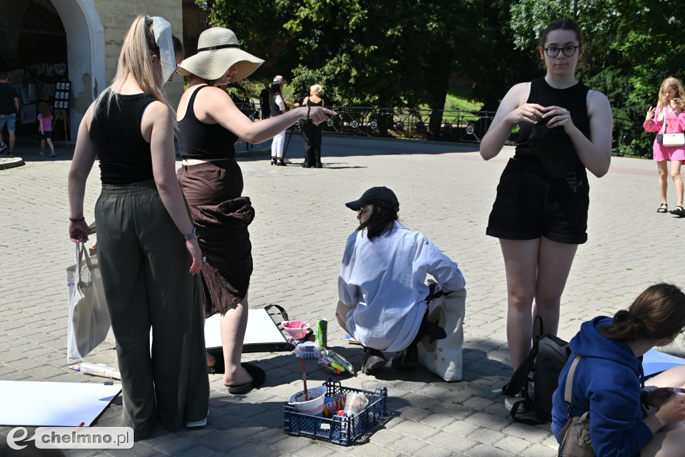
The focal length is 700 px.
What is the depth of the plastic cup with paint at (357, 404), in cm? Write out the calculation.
Edge pixels: (344, 403), (368, 403)
Real size ≈ 11.8 cm
Apparent size = 368 − 344 = 24 px
Distance = focal length × real size / apparent size = 700 × 11.8 / 24 = 344.2 cm
